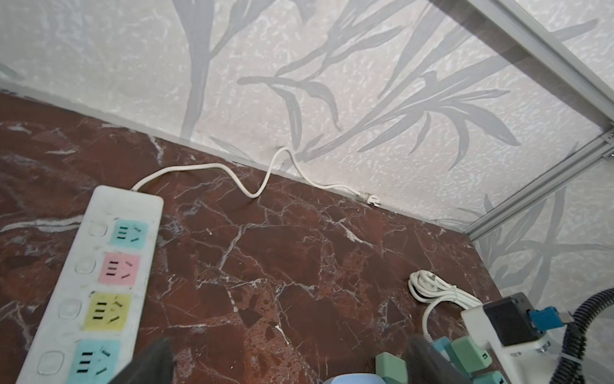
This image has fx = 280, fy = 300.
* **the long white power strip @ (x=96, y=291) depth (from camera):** 0.263 m.
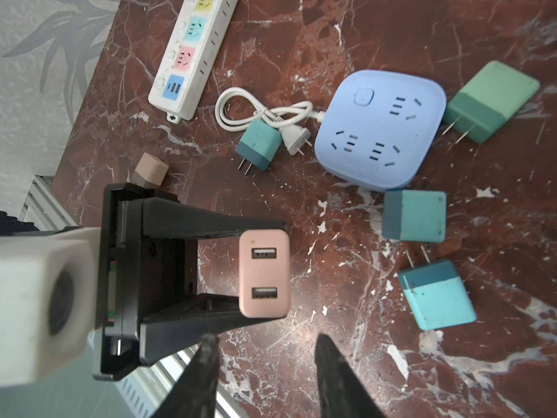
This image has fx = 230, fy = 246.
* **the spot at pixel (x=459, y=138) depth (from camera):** 0.213 m.
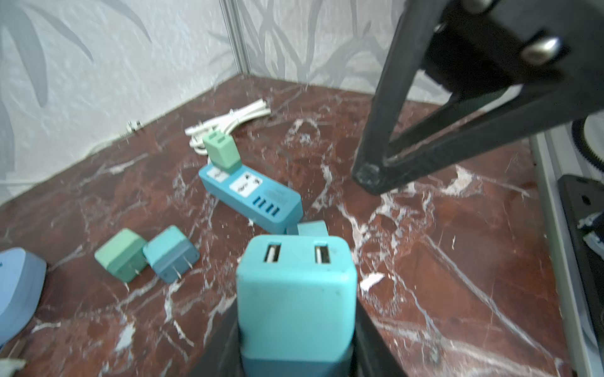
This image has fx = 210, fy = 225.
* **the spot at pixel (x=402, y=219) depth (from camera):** 0.263 m.
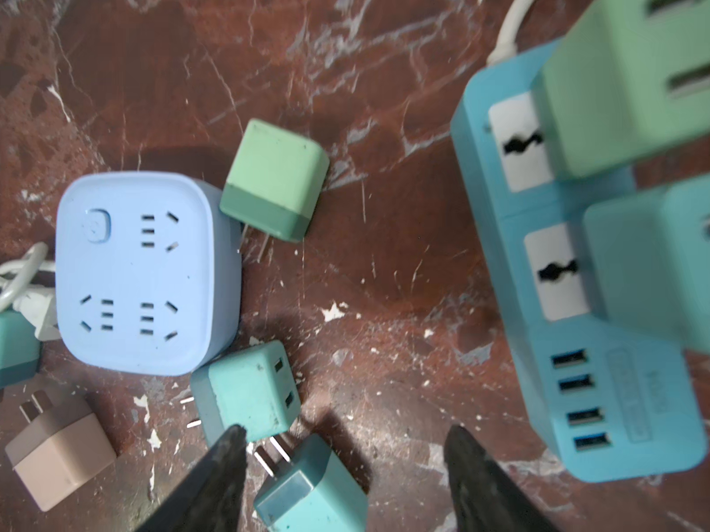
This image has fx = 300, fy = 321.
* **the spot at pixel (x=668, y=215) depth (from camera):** 0.076 m.
